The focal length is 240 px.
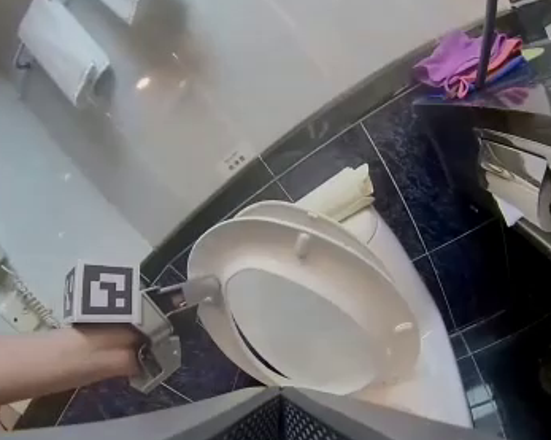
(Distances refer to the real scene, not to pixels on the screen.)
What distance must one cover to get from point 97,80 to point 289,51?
45.5 centimetres

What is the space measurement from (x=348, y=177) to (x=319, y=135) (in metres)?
0.116

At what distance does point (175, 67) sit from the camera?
50.2 centimetres

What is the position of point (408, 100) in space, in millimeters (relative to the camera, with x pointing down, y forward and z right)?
(-265, 464, 279)

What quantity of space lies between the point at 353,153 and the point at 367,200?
0.407 ft

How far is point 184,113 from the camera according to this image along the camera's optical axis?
0.545 metres

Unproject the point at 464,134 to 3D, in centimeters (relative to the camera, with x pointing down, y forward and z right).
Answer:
(-15.5, 33.6, 30.8)

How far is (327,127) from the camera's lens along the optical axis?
0.518 metres

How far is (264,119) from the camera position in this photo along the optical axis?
53.1 centimetres

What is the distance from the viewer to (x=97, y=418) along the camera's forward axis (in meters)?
0.329

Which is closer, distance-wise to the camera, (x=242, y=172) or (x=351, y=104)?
(x=351, y=104)

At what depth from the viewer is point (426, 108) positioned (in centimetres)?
42.6

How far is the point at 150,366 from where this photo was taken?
0.735ft

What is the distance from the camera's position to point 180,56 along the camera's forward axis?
49.0cm

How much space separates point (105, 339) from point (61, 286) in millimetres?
417

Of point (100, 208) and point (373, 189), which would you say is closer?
point (373, 189)

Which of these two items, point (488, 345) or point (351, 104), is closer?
point (351, 104)
